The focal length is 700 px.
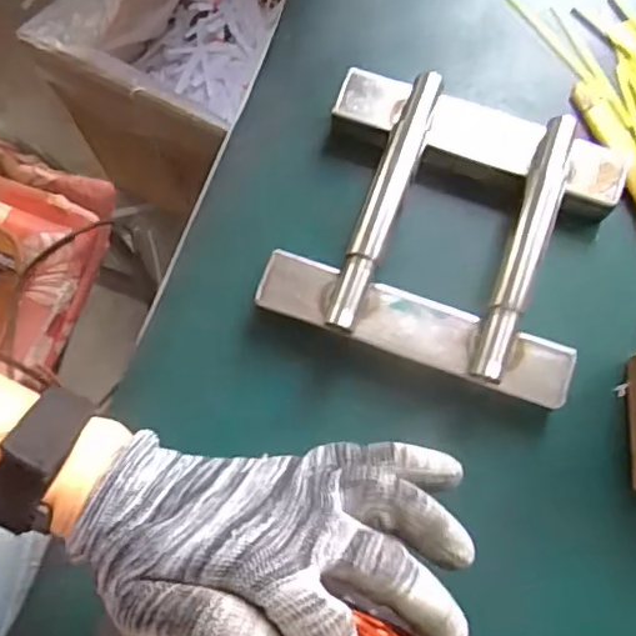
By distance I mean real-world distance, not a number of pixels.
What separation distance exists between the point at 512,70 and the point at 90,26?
59.9 cm

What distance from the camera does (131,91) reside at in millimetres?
849

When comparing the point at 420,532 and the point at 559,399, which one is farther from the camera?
the point at 559,399

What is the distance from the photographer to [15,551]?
1.684 ft

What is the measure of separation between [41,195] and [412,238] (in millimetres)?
436

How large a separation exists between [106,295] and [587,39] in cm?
87.8

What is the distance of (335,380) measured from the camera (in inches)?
17.98

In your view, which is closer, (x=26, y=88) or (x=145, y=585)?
(x=145, y=585)

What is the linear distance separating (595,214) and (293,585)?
344mm

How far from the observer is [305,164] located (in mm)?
496

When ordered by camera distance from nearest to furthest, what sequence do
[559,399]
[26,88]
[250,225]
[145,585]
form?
1. [145,585]
2. [559,399]
3. [250,225]
4. [26,88]

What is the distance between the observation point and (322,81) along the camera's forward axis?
1.658ft

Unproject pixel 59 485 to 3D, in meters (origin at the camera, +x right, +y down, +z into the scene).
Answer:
(-0.102, 0.066, 0.273)

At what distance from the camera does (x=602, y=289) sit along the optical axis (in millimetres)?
460

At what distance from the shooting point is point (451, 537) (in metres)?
0.269

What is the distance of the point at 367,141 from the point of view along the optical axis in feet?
1.573

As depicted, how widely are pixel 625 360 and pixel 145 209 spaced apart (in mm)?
981

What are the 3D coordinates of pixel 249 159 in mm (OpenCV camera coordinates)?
(-49, -113, 499)

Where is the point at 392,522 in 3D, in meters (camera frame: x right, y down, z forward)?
(0.029, 0.078, 0.266)

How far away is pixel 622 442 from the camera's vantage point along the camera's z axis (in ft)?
1.449

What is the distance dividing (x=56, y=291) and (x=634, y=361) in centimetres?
52.6

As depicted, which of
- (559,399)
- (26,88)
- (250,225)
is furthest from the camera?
(26,88)

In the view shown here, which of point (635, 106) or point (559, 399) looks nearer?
point (559, 399)
